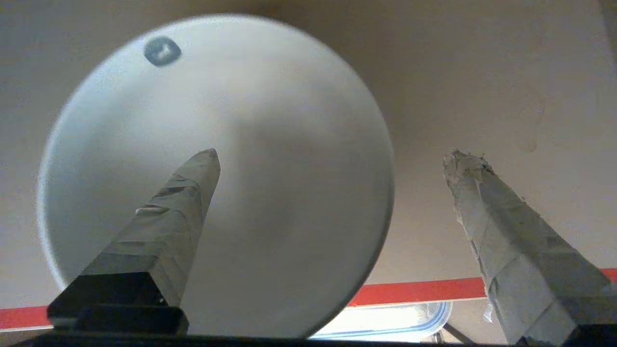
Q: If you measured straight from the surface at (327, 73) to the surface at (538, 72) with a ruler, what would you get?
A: 0.140 m
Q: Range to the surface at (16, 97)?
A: 0.179 m
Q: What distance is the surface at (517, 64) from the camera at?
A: 0.182 m
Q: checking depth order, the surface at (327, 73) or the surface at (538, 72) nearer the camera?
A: The surface at (327, 73)
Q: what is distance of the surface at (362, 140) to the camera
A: 0.125 m
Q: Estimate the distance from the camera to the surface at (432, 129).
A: 0.177 m
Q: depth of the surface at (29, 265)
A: 0.162 m
